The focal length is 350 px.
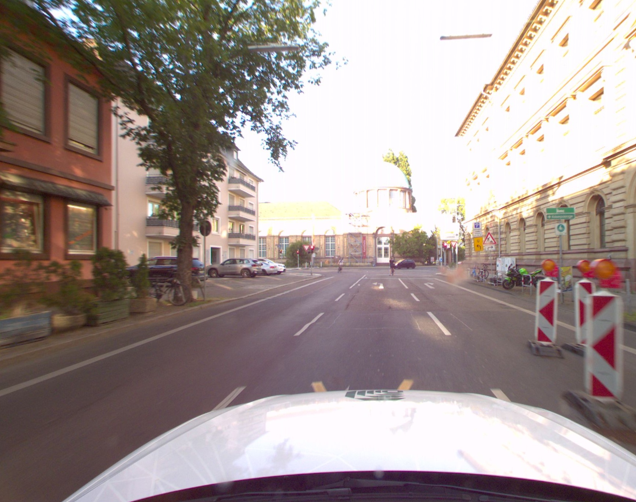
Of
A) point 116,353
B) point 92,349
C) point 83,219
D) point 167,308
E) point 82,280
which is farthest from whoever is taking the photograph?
point 83,219

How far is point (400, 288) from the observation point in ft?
60.0

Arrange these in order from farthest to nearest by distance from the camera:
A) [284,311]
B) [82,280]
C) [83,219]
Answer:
1. [83,219]
2. [284,311]
3. [82,280]

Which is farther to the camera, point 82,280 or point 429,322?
point 82,280

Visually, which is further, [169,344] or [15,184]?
[15,184]

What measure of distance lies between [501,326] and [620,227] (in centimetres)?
1019

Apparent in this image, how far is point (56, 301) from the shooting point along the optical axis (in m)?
8.39

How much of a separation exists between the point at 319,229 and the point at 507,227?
49.5m

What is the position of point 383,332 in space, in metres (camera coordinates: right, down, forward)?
(1.40, 1.67, 7.18)

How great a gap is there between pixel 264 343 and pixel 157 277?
24.1 feet

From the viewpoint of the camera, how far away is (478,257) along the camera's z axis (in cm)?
3472

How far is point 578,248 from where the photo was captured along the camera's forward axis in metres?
16.5

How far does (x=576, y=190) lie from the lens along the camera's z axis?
16550 millimetres

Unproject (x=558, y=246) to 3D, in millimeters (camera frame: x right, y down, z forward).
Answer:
(13915, -265, 18629)

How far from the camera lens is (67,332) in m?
8.34

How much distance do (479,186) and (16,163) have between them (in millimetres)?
34809

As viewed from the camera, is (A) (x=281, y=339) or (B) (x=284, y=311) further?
(B) (x=284, y=311)

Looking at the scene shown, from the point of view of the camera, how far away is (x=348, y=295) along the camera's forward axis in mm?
15568

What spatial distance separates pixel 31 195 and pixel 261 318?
25.6 ft

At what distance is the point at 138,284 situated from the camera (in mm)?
10902

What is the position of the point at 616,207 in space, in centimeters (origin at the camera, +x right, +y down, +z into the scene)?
(1245, -181, 1310)

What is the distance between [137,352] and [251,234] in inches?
1420

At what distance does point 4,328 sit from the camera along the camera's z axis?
7.02 metres
